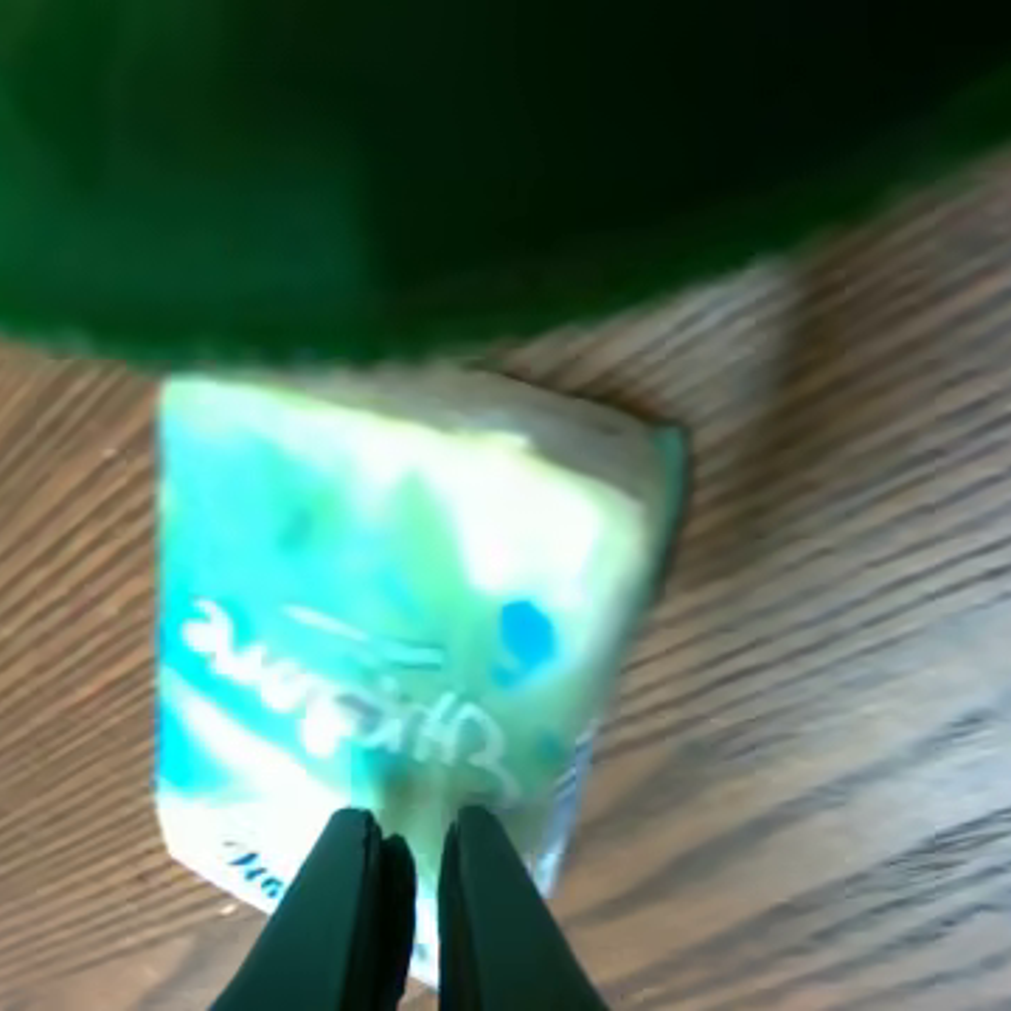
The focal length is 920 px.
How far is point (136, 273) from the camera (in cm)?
11.7
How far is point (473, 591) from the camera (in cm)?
9.1
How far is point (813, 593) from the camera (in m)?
0.102
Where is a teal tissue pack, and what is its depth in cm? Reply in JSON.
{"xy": [417, 515], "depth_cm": 9.1}
